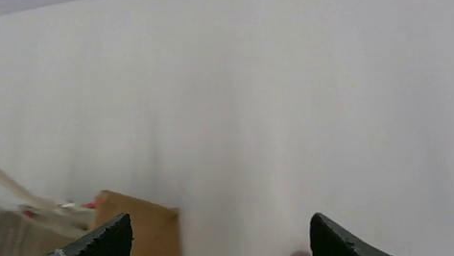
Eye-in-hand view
[request] teleop check: sideways distance from claw to the bag at <5, 236>? A rough figure will do. Write numbers in words.
[reply] Left by sixteen centimetres.
[request] Along the gripper's pointing direction, how far is the fingertip plane from the bag at <5, 236>? A rough figure will do. Write numbers in words.
[reply] Six centimetres.
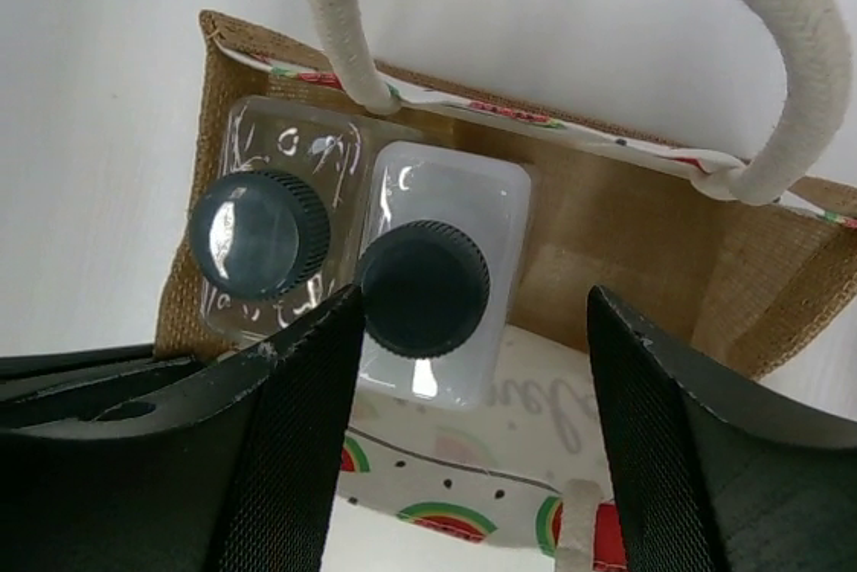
[request] teleop check: sideways distance from claw to the bag at <740, 253>? A rough figure will do. Write numbers in words.
[reply] Right by eleven centimetres.
[request] Along the gripper's pointing direction, how far is the fingertip plane from the bag at <740, 253>? A rough figure will do. Write numbers in words.
[reply] Seven centimetres.
